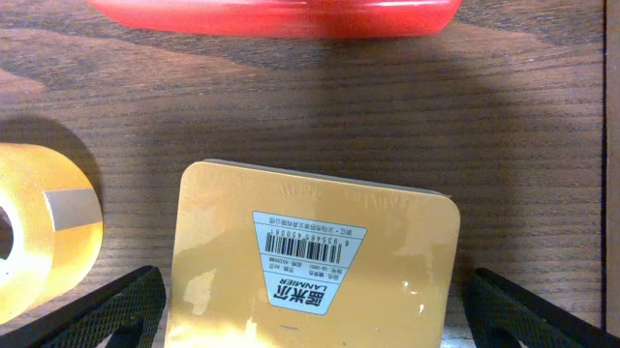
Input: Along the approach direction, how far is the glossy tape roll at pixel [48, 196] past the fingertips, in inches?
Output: 0.3 in.
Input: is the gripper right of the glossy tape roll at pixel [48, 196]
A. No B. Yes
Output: B. Yes
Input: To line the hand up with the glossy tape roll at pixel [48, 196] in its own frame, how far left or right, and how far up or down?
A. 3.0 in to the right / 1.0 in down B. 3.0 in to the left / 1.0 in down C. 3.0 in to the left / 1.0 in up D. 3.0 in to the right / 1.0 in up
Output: C. 3.0 in to the left / 1.0 in up
